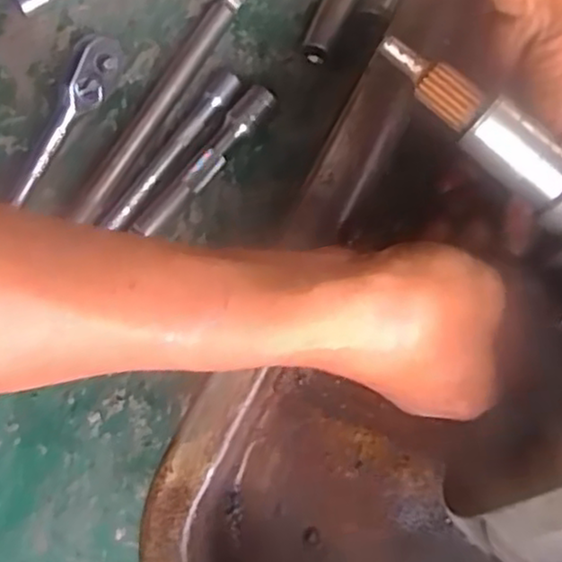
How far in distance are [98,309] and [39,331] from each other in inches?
0.71

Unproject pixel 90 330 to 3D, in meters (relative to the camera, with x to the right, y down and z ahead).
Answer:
(-0.057, 0.015, 0.211)

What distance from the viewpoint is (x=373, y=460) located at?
385mm

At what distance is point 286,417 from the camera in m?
0.382

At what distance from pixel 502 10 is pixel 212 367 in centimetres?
20.3

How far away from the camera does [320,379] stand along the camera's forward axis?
39.1cm

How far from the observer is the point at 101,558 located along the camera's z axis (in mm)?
371

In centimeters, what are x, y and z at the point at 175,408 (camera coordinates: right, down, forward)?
(-5.8, 6.9, 38.8)

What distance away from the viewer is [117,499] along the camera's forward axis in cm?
37.7

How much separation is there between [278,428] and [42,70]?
25.4 cm

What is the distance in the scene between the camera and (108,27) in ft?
1.387

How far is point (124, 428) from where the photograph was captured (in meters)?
0.385

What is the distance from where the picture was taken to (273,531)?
36.7 centimetres

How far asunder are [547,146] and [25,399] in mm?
289

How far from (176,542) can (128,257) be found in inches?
4.71

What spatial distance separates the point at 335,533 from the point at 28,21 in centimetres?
34.6

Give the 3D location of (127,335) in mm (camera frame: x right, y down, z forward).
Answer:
(-47, 16, 217)

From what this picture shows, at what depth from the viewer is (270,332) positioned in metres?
0.234
